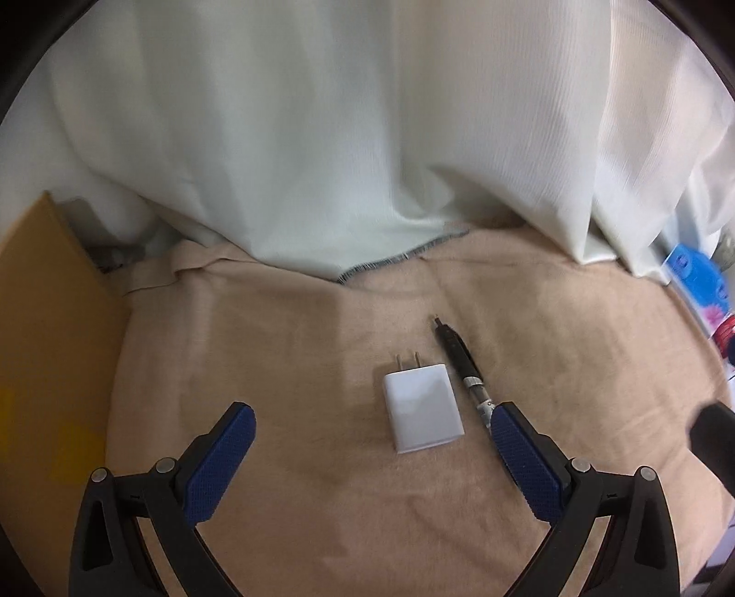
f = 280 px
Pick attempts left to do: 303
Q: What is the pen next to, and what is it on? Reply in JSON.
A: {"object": "pen", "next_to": "white plug charger", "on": "tan cloth"}
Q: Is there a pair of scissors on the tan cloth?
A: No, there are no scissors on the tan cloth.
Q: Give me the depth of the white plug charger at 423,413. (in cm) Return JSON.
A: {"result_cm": 15.1}
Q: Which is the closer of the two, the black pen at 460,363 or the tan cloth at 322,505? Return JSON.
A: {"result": "tan cloth"}
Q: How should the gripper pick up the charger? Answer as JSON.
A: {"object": "charger", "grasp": "hold the body by its opposite sides", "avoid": "pressing on or bending the metal prongs"}
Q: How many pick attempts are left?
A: There are 303 pick attempts left.
